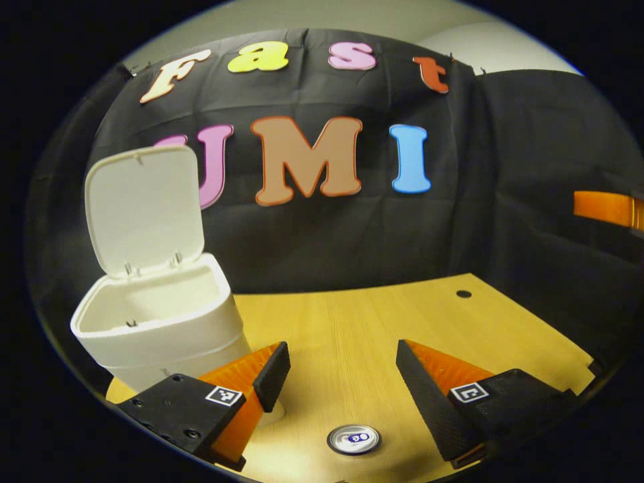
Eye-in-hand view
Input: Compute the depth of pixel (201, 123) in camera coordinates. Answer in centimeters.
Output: Approximately 51.2 centimeters.
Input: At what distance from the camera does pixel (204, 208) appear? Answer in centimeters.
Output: That's 60.2 centimeters.
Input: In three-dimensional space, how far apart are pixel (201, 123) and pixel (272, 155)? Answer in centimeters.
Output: Close to 30.0 centimeters.
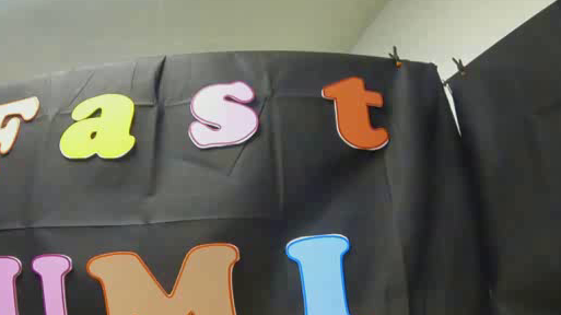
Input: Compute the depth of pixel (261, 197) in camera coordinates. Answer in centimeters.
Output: Approximately 83.2 centimeters.
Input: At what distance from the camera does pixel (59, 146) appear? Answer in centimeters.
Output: That's 86.8 centimeters.
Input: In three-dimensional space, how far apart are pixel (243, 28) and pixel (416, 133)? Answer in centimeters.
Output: Close to 158.8 centimeters.
